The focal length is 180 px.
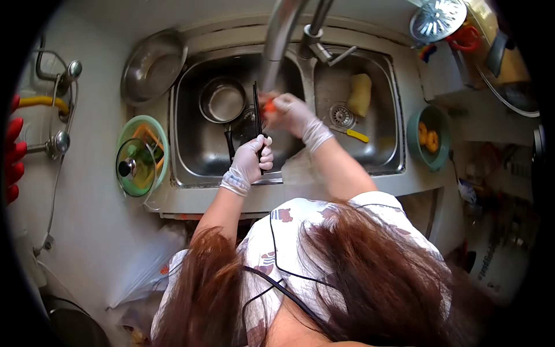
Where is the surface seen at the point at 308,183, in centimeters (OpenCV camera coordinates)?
(9.8, 3.8, 48.8)

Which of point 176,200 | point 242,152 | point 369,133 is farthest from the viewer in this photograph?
point 369,133

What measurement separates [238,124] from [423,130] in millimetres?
668

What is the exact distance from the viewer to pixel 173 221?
569mm

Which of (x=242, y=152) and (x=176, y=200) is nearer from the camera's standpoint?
(x=242, y=152)

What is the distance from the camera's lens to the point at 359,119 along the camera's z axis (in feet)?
2.093

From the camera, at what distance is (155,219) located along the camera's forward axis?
1.736 ft

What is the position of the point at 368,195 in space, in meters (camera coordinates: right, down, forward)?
(0.184, 0.049, 0.308)

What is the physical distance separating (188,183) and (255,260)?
367mm

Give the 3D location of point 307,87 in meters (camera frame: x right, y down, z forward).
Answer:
(0.100, -0.242, 0.477)

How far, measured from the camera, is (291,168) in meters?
0.491

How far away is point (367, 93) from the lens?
1.887 ft

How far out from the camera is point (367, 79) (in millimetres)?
560

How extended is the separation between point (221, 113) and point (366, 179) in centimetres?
56.1

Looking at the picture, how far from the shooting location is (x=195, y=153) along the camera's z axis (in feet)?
1.994

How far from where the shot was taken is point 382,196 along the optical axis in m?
0.300

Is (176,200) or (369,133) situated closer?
(176,200)

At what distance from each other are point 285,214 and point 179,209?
36.1 centimetres

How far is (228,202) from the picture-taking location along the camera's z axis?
1.181ft

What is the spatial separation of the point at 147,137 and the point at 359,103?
73.4 cm

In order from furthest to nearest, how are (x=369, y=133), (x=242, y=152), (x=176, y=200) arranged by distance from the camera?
(x=369, y=133) → (x=176, y=200) → (x=242, y=152)

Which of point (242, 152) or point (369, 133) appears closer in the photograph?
point (242, 152)

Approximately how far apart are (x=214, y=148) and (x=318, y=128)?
40.6 centimetres
